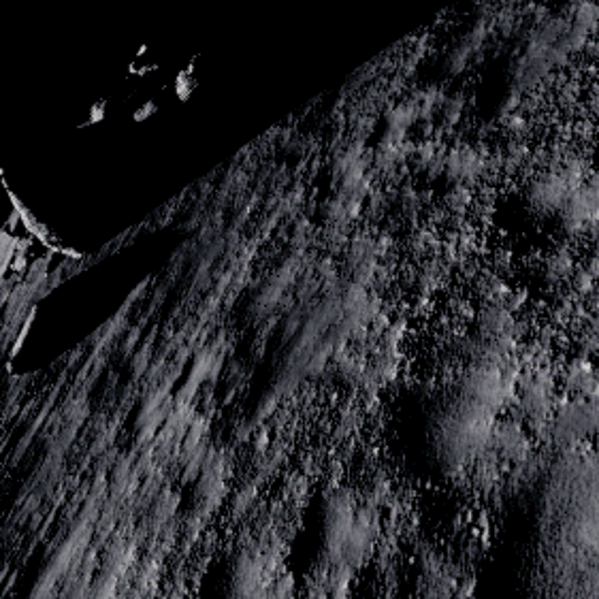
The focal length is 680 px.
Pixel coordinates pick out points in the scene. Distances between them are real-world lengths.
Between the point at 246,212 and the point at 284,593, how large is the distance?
23.0 feet

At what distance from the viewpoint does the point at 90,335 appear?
42.2ft

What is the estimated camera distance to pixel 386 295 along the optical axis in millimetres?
6702

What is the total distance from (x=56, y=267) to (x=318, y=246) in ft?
33.1

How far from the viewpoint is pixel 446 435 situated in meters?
4.88

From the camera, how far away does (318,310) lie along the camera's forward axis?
7.49m

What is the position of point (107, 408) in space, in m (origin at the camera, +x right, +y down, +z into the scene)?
(-2.67, 1.60, 10.46)

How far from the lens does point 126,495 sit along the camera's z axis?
808 centimetres

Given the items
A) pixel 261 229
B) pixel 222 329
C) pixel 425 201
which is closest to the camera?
pixel 425 201

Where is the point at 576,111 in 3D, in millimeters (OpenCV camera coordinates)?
(2658, -1796, 6260)

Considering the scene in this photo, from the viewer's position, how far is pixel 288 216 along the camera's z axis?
32.2ft

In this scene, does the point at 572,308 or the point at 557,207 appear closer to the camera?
the point at 572,308

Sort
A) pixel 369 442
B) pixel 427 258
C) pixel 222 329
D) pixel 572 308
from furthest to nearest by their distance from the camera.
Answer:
pixel 222 329
pixel 427 258
pixel 369 442
pixel 572 308

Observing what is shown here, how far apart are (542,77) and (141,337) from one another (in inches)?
276

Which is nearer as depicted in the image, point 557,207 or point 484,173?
point 557,207

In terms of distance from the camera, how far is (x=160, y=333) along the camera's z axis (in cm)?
1068

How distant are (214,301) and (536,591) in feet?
23.1

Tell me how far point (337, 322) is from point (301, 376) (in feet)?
2.17

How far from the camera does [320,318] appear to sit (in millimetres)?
7335

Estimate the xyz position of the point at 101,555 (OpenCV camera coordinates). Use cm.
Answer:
(-204, 274, 763)

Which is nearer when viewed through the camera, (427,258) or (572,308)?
(572,308)

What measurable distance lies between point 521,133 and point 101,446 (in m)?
6.80

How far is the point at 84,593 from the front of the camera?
290 inches
